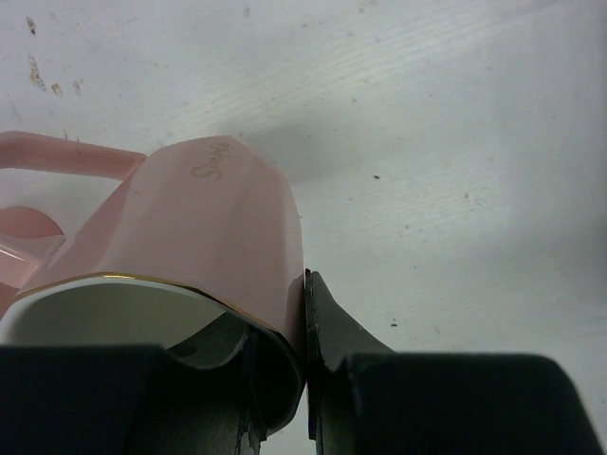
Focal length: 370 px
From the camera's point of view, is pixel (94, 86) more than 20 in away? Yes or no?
No
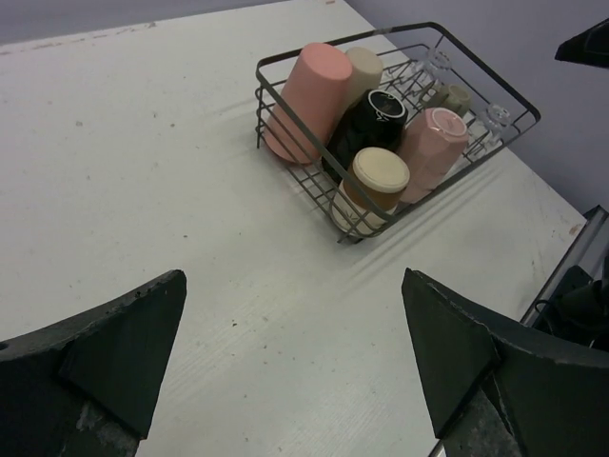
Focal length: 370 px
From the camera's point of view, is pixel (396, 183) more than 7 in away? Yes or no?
Yes
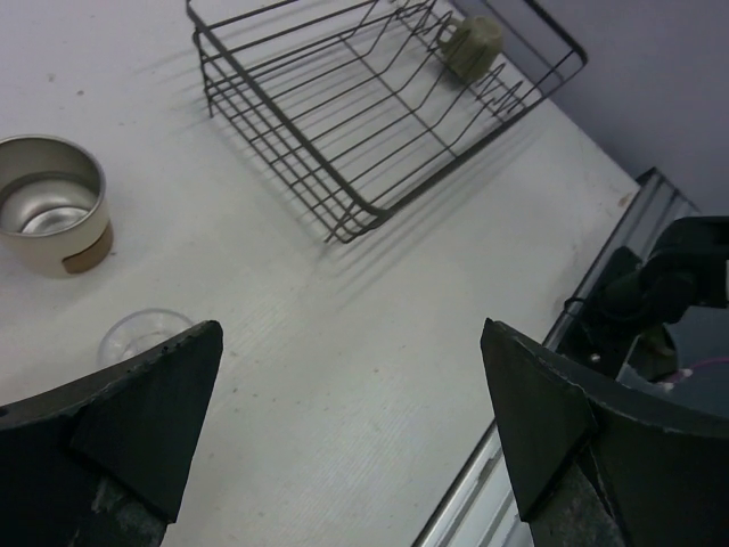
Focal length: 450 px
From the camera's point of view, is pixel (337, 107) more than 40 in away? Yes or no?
No
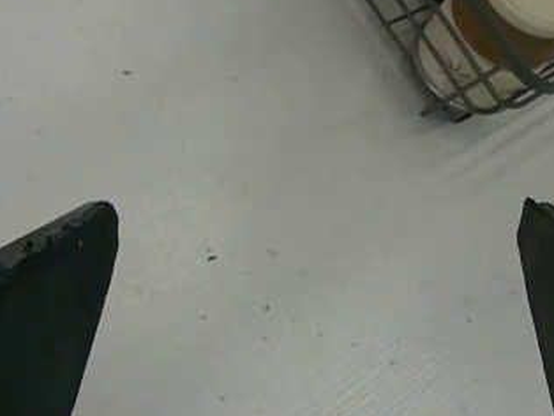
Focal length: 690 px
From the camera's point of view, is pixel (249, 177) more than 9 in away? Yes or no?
Yes
